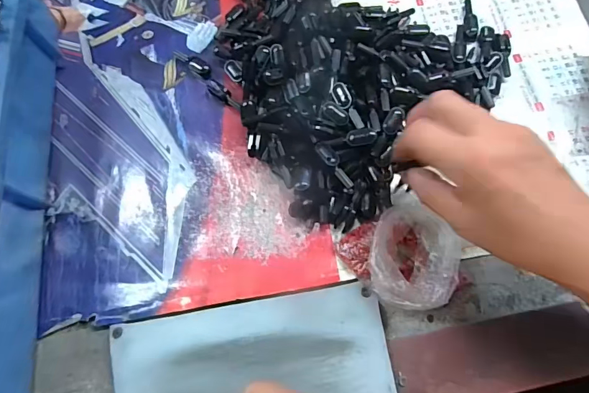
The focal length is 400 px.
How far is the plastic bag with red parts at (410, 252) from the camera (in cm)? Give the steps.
Edges: (408, 192), (408, 310)
Physical span ≈ 8.9 cm
Span in pixels = 310 − 192 = 118 px
Distance = focal length × physical span ÷ span in pixels = 400 × 8.9 ÷ 118 = 30.2 cm
